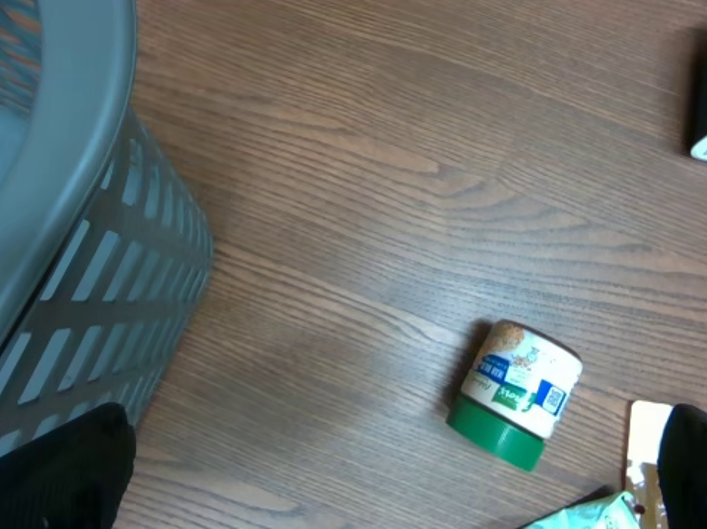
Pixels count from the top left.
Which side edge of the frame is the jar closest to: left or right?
right
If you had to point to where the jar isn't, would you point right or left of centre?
left
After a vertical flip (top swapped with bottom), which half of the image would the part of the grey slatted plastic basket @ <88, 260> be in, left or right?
left
